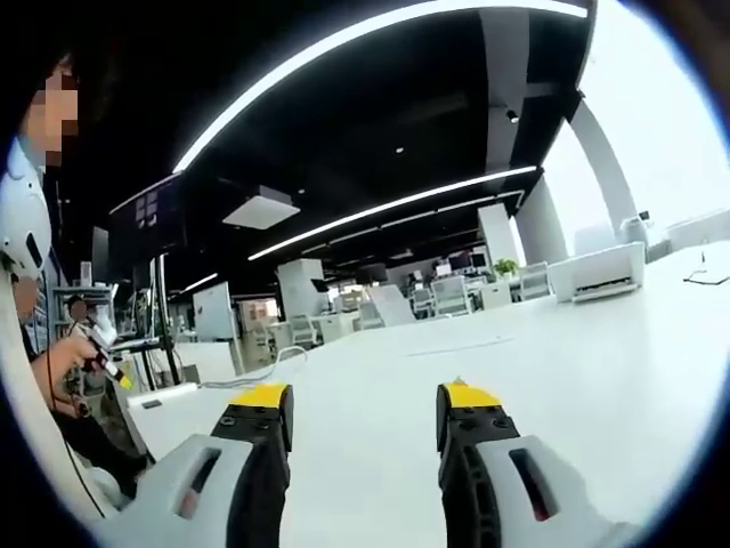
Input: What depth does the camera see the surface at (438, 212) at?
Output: Approximately 5151 millimeters.
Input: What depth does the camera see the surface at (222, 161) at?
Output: Approximately 2325 millimeters.
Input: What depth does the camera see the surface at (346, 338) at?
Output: Approximately 1138 millimeters.
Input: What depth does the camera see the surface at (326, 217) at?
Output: Approximately 4740 millimeters.
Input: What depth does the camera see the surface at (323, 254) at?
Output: Approximately 5535 millimeters.
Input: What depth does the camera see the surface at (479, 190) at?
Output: Approximately 4491 millimeters.
